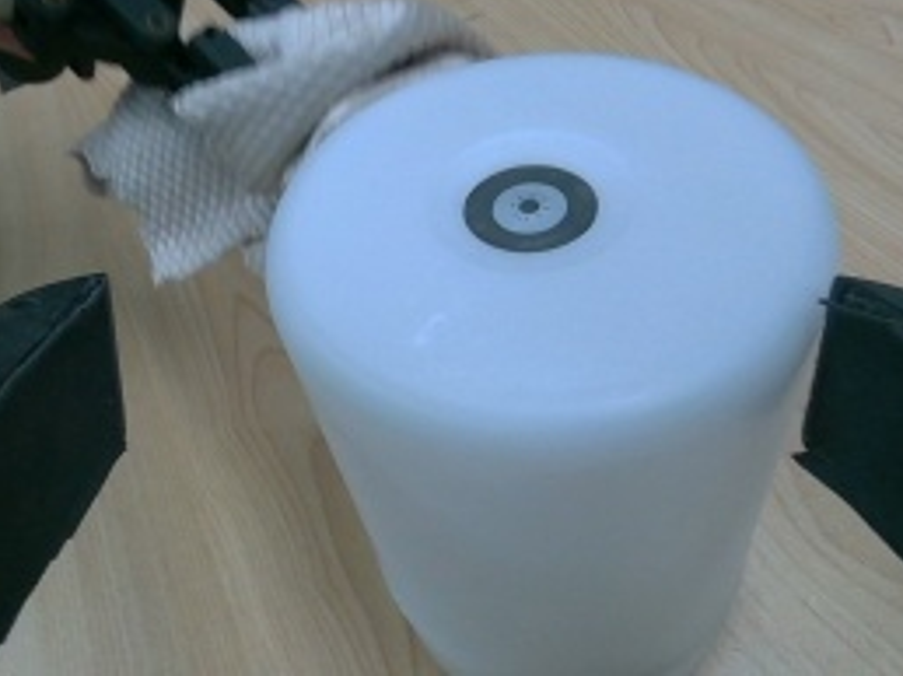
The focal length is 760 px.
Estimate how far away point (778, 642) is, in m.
0.171
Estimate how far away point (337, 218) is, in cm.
11.8
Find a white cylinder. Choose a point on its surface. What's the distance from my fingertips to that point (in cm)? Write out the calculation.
Where the fingertips would meet: at (454, 299), depth: about 11.2 cm
White cylinder: at (551, 243), depth: about 10.7 cm
Forward = object depth - fingertip depth = 10.7 - 11.2 = -0.5 cm
Right of the fingertips: about 1.3 cm
Down from the fingertips: about -0.8 cm
Total distance = sqrt(forward^2 + right^2 + down^2) = sqrt((-0.5)^2 + 1.3^2 + (-0.8)^2) = 1.6 cm
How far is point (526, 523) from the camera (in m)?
0.104
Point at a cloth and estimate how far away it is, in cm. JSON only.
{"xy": [197, 148], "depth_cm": 17.8}
